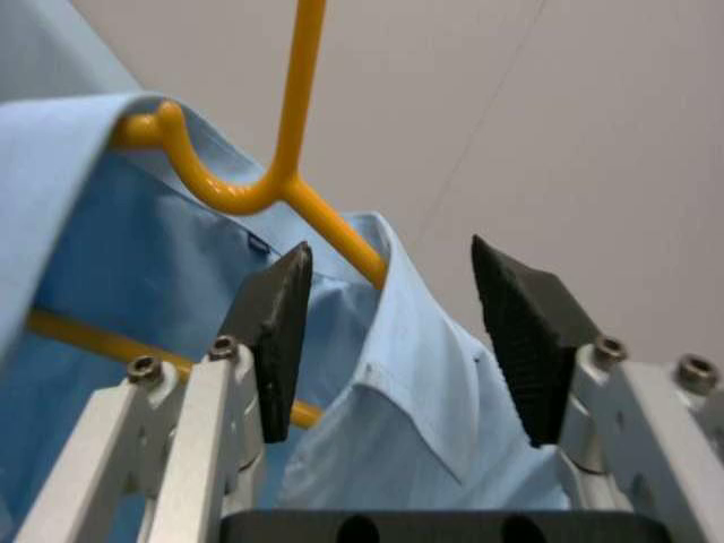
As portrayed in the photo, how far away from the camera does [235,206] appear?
0.147 meters

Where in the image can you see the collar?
[419,362]

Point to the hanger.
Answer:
(295, 126)
